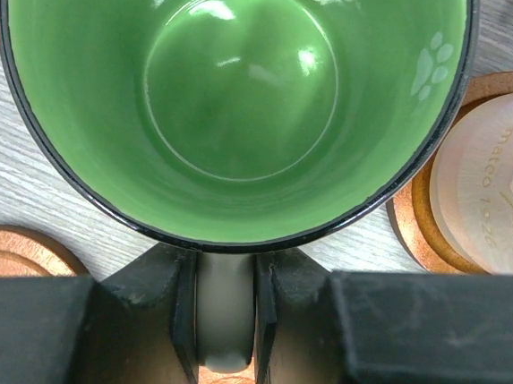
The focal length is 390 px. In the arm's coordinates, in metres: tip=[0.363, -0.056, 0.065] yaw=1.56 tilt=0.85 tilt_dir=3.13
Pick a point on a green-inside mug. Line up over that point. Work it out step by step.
Green-inside mug: at (236, 83)
Going straight down, the gripper lands at: (227, 204)
Gap right in the picture ≈ 0.004 m
Gap up in the picture ≈ 0.055 m
Picture right, in the arm's axes = (cos(yaw), sin(yaw)) = (cos(1.56), sin(1.56)) = (0.011, 1.000)
Picture up, in the arm's axes = (-sin(yaw), cos(yaw)) = (-1.000, 0.011)
Move = gap right · picture right + gap up · picture up = 0.004 · (0.011, 1.000) + 0.055 · (-1.000, 0.011) = (-0.055, 0.005) m
Goal = tip + move = (0.363, -0.056) + (-0.055, 0.005) = (0.308, -0.051) m
Distance to move = √((-0.055)² + 0.005²) = 0.055 m
Lined up before moving (within 0.02 m)? 0.055 ≥ 0.02, so no
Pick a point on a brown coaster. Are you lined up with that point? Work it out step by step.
Brown coaster: at (429, 249)
Going straight down, the gripper lands at: (227, 204)
Gap right in the picture ≈ 0.098 m
Gap up in the picture ≈ -0.021 m
Picture right, in the arm's axes = (cos(yaw), sin(yaw)) = (cos(1.56), sin(1.56)) = (0.011, 1.000)
Picture up, in the arm's axes = (-sin(yaw), cos(yaw)) = (-1.000, 0.011)
Move = gap right · picture right + gap up · picture up = 0.098 · (0.011, 1.000) + (-0.021) · (-1.000, 0.011) = (0.022, 0.098) m
Goal = tip + move = (0.363, -0.056) + (0.022, 0.098) = (0.385, 0.042) m
Distance to move = √(0.022² + 0.098²) = 0.100 m
Lined up (within 0.02 m)? 0.100 ≥ 0.02, so no
